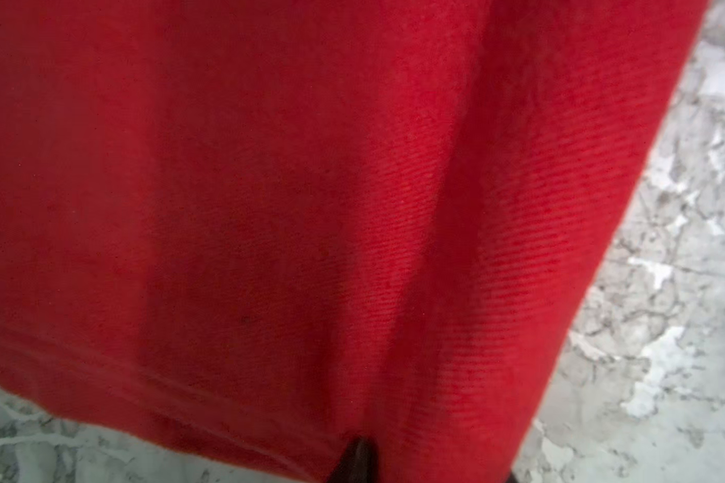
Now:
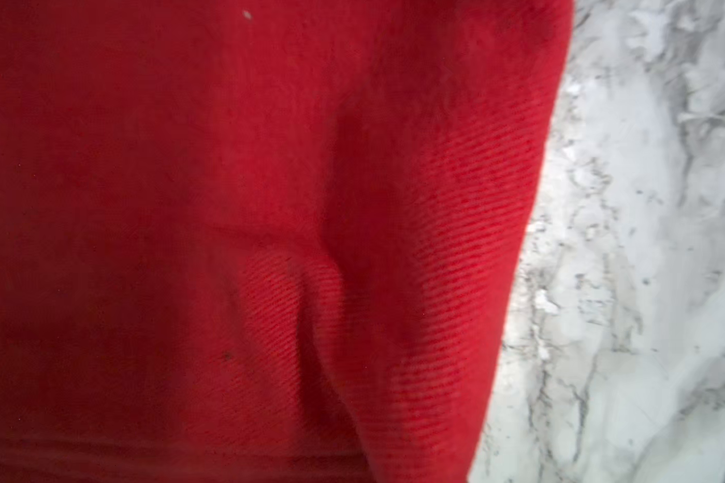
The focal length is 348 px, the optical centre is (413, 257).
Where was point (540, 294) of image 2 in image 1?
out of view
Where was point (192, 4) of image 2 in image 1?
out of view
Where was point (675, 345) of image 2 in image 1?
out of view
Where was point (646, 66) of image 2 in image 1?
out of view
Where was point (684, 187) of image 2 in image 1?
out of view
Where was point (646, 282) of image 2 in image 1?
out of view
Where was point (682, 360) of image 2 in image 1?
out of view
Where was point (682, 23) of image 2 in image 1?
out of view
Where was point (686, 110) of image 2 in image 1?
out of view
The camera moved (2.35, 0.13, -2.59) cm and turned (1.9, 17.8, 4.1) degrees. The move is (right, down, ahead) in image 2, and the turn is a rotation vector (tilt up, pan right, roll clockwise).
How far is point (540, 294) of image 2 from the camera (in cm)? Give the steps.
In image 1: out of view, so can't triangulate
Depth by eye ~ 13.7 cm
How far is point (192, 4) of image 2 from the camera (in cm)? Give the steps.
In image 1: out of view, so can't triangulate
Depth by eye ~ 8.8 cm
